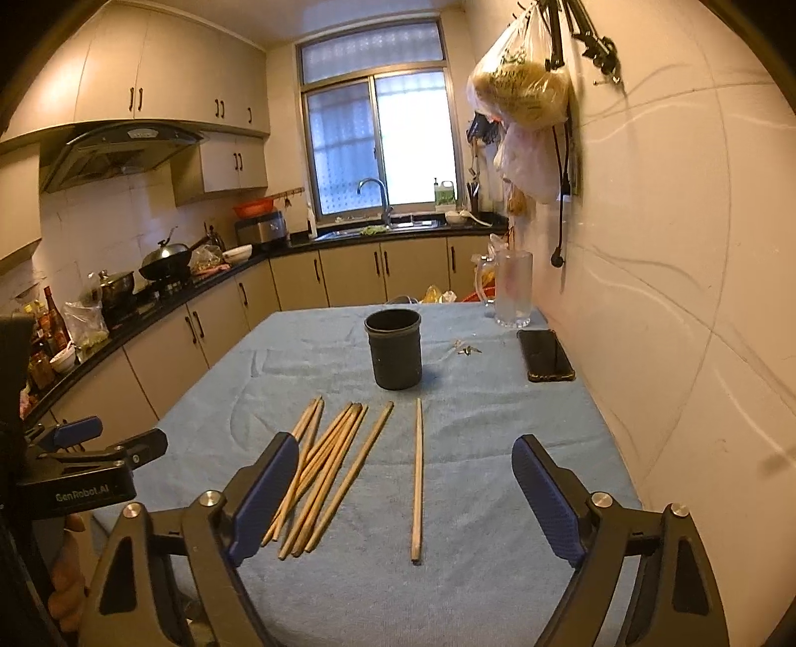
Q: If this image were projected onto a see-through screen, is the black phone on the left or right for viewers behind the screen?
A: left
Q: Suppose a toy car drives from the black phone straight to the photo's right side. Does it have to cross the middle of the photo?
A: no
